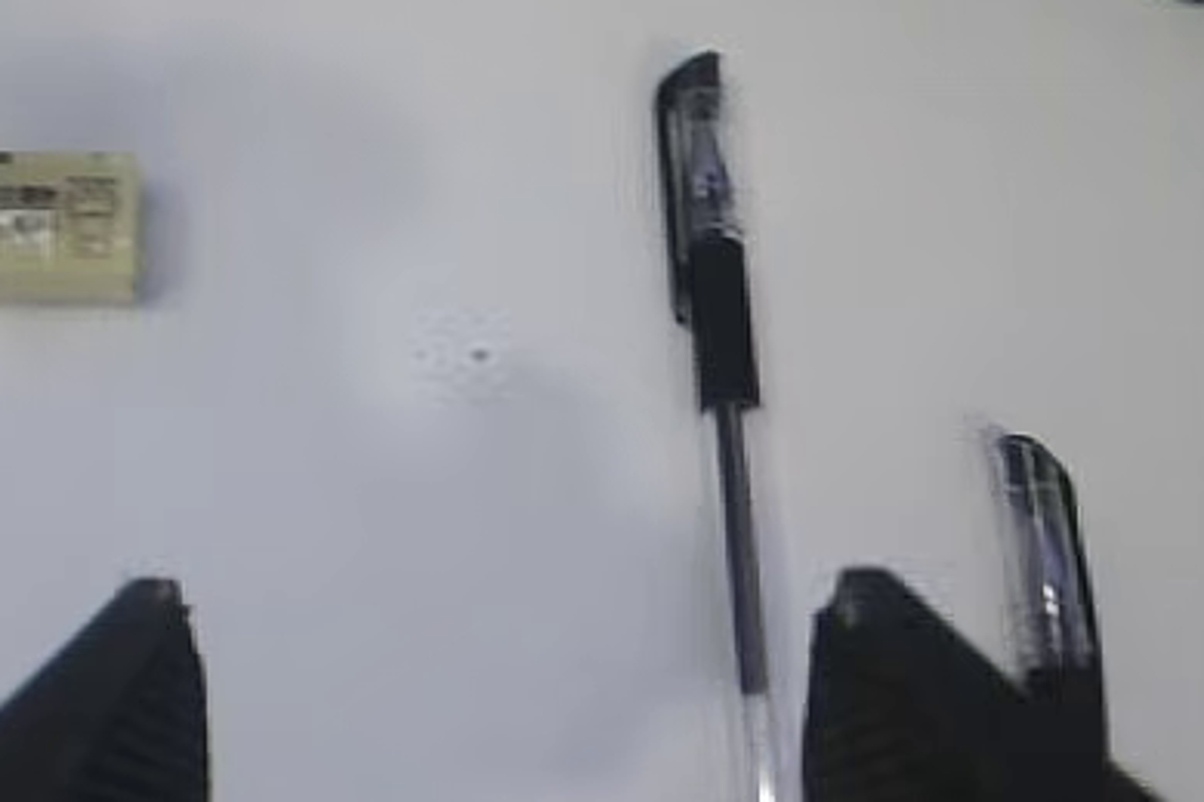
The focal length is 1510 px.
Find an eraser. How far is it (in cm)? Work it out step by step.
Position in the image: (32, 223)
Edge pixels: (29, 304), (32, 152)
Apparent size = √((32 − 29)² + (304 − 152)²) = 152 px
Physical size ≈ 2.4 cm
Depth = focal length × physical size / apparent size = 1510 × 2.4 / 152 = 23.8 cm
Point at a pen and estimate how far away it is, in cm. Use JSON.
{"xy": [727, 421], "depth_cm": 25.3}
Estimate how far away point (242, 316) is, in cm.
24.8
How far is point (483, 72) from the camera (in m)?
0.275
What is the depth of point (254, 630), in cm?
22.8
